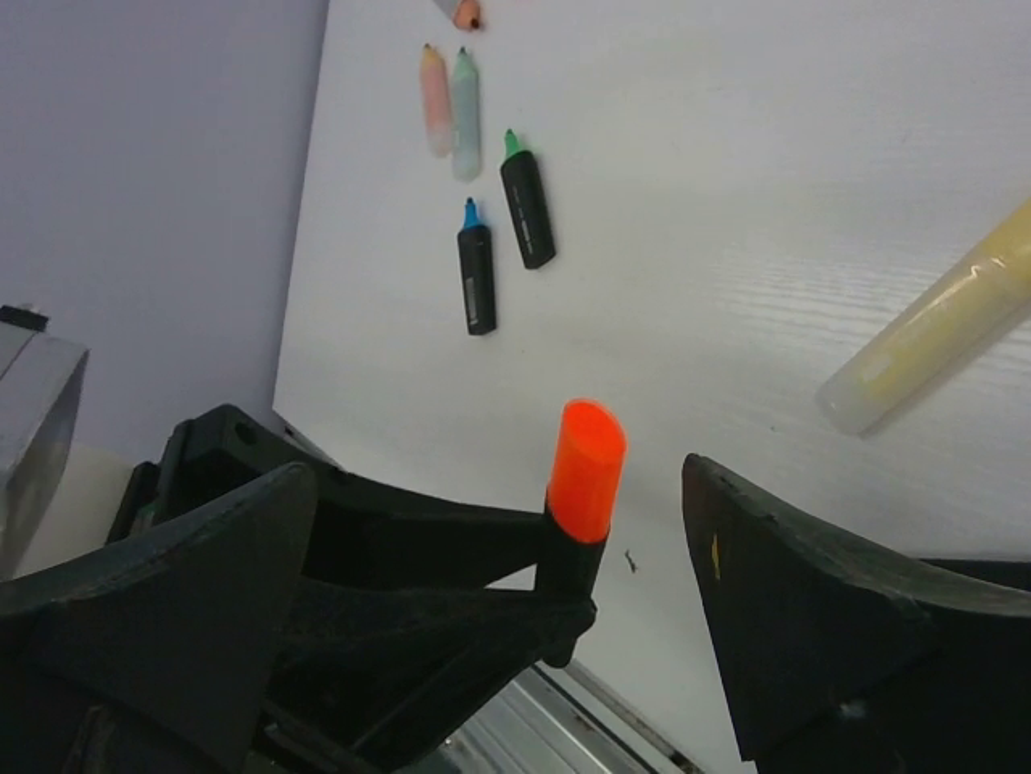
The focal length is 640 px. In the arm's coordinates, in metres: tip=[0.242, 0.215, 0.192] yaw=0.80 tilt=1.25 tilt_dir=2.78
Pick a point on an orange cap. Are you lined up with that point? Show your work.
Orange cap: at (592, 439)
Spot straight below the gripper: (597, 477)
Offset right in the picture ≈ -0.001 m
Offset up in the picture ≈ 0.010 m
Picture right, in the arm's axes = (cos(yaw), sin(yaw)) = (cos(0.80), sin(0.80)) = (0.697, 0.717)
Picture up, in the arm's axes = (-sin(yaw), cos(yaw)) = (-0.717, 0.697)
Move = offset right * picture right + offset up * picture up = -0.001 * (0.697, 0.717) + 0.010 * (-0.717, 0.697) = (-0.008, 0.006) m
Goal = tip + move = (0.242, 0.215) + (-0.008, 0.006) = (0.234, 0.221) m
Distance to move = sqrt((-0.008)^2 + 0.006^2) = 0.010 m
Lined up (within 0.02 m)? 0.010 < 0.02, so yes
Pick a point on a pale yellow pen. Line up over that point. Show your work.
Pale yellow pen: at (978, 294)
Spot straight below the gripper: (597, 477)
Offset right in the picture ≈ 0.062 m
Offset up in the picture ≈ 0.059 m
Picture right, in the arm's axes = (cos(yaw), sin(yaw)) = (cos(0.80), sin(0.80)) = (0.697, 0.717)
Picture up, in the arm's axes = (-sin(yaw), cos(yaw)) = (-0.717, 0.697)
Move = offset right * picture right + offset up * picture up = 0.062 * (0.697, 0.717) + 0.059 * (-0.717, 0.697) = (0.001, 0.086) m
Goal = tip + move = (0.242, 0.215) + (0.001, 0.086) = (0.243, 0.301) m
Distance to move = sqrt(0.001^2 + 0.086^2) = 0.086 m
Lined up already (within 0.02 m)? 0.086 >= 0.02, so no
